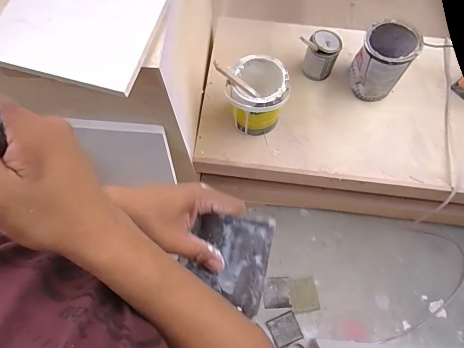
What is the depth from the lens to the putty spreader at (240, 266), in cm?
34.2
